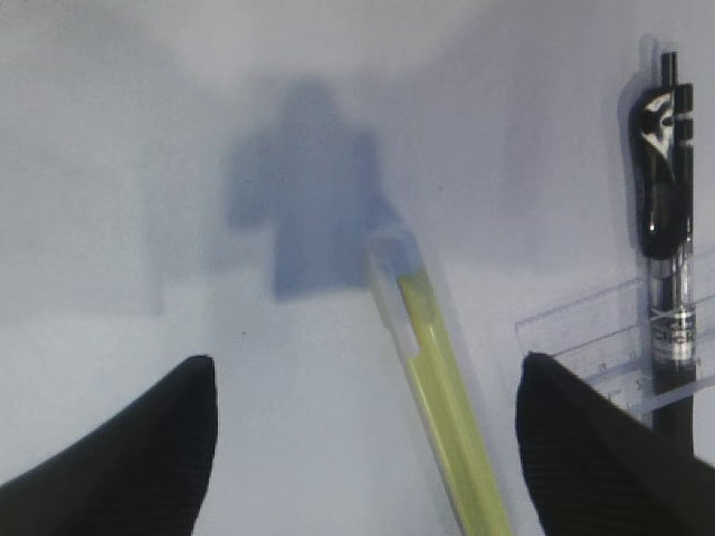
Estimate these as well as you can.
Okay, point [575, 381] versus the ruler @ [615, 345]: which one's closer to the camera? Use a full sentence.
Looking at point [575, 381] and the ruler @ [615, 345], what sits nearer the lens is point [575, 381].
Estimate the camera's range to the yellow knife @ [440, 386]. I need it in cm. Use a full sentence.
From the lens, the yellow knife @ [440, 386] is about 16.1 cm away.
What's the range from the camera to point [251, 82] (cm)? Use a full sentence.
The camera sees point [251, 82] at a depth of 14.3 cm.
